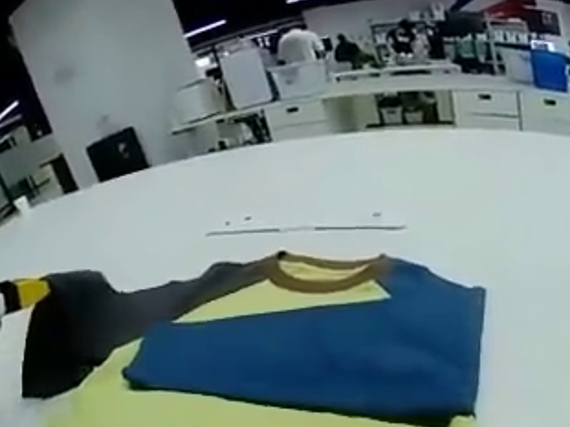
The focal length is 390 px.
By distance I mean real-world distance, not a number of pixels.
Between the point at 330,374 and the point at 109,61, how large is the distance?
10.271 feet

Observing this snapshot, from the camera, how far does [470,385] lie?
222 millimetres

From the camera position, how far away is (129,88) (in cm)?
278.4

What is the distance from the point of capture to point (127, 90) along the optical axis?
2.777m

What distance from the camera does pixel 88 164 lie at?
288.2cm

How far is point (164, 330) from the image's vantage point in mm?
359

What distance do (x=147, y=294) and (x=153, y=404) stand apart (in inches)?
7.52

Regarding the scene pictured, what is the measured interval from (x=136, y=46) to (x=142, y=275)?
115.53 inches

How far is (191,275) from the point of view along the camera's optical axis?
0.481 metres

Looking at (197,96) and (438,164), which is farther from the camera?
(197,96)

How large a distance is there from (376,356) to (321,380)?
46 millimetres

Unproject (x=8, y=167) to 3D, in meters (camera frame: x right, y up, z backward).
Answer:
(-4.189, 1.052, -4.973)

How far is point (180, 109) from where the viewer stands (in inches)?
105.25

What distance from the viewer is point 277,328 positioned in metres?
0.332

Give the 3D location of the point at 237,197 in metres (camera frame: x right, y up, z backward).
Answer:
(-0.089, 0.032, -0.736)

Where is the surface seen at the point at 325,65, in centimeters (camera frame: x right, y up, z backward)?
(30.7, 107.4, -261.8)

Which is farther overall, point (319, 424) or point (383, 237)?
point (383, 237)

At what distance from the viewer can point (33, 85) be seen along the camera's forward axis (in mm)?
2770

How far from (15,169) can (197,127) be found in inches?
160.58

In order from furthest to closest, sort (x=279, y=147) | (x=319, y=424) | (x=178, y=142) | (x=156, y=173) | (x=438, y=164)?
(x=178, y=142) → (x=156, y=173) → (x=279, y=147) → (x=438, y=164) → (x=319, y=424)

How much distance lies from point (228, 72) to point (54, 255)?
1970mm

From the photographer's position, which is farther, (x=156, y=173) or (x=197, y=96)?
(x=197, y=96)

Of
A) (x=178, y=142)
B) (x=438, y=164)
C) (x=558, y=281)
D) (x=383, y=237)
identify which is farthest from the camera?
(x=178, y=142)
